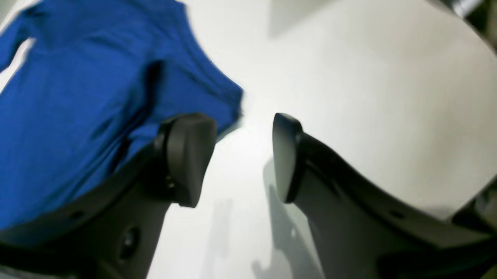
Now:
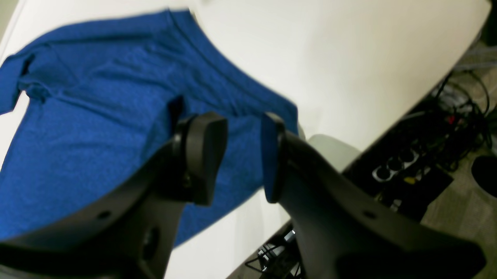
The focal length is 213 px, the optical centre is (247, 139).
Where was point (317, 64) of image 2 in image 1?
[384, 133]
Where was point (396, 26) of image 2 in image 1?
[471, 119]
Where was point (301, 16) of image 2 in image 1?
[375, 80]
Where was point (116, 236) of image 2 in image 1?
on the gripper
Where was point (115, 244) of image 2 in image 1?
on the gripper
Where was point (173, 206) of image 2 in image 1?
on the gripper
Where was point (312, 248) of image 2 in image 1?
on the gripper
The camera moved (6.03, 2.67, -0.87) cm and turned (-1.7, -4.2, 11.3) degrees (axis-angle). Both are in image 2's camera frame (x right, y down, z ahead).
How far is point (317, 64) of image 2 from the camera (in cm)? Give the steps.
Same point in image 1: (384, 133)
Lens distortion: small
Without the rotation = (384, 133) rotated by (1.7, 4.2, -11.3) degrees = (403, 96)
Disparity in x = 403 - 317 = 86 px
Pixels from centre = 403 - 247 = 156 px
Depth = (focal length * move right - pixels from centre * move ahead) / disparity = (213 * 6.03 - 156 * (-0.87)) / 86 = (1284.39 - (-135.72)) / 86 = 1420.11 / 86 = 16.5 cm
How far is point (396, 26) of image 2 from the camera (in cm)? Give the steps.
Same point in image 1: (471, 119)
Lens distortion: small
Without the rotation = (471, 119) rotated by (1.7, 4.2, -11.3) degrees = (498, 61)
Disparity in x = 498 - 396 = 102 px
Pixels from centre = 498 - 247 = 251 px
Depth = (focal length * move right - pixels from centre * move ahead) / disparity = (213 * 6.03 - 251 * (-0.87)) / 102 = (1284.39 - (-218.37)) / 102 = 1502.76 / 102 = 14.7 cm
